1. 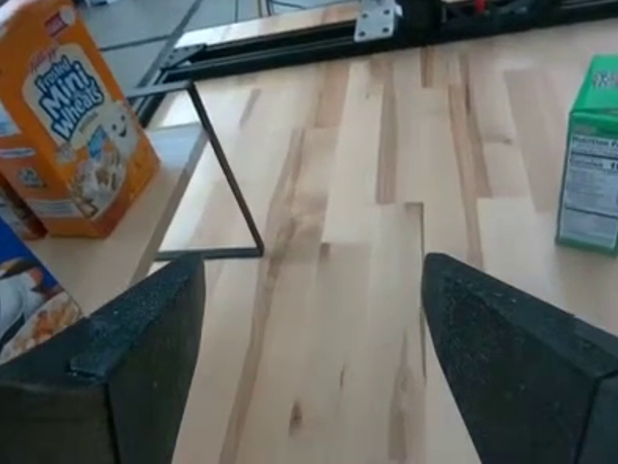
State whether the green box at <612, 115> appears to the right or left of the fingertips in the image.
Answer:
right
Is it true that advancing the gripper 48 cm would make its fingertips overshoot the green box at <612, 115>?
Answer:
yes
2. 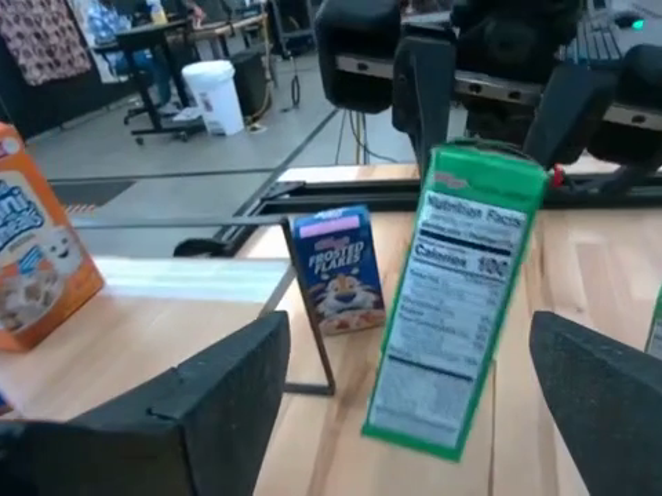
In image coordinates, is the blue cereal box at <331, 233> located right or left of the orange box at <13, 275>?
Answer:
right
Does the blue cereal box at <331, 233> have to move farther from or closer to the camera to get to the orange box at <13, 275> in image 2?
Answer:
closer
